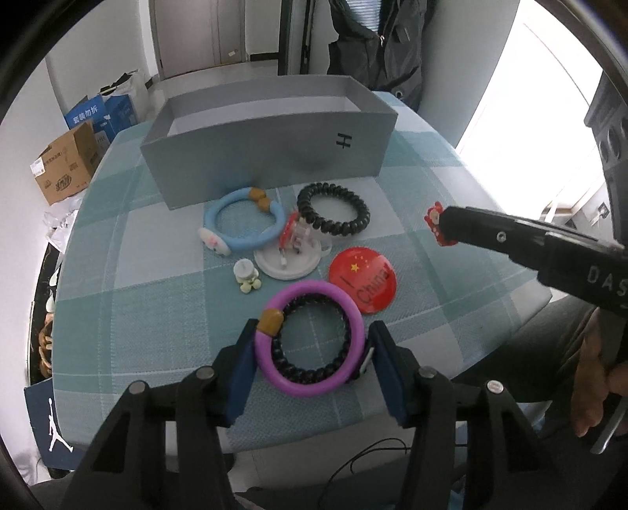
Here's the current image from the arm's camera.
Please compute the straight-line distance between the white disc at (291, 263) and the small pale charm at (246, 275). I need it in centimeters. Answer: About 2.8 cm, straight-line.
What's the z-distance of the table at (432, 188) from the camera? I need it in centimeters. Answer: Looks like 19.6 cm.
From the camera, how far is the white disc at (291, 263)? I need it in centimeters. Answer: Roughly 14.3 cm.
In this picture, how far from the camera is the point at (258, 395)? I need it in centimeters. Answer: Looks like 10.8 cm.
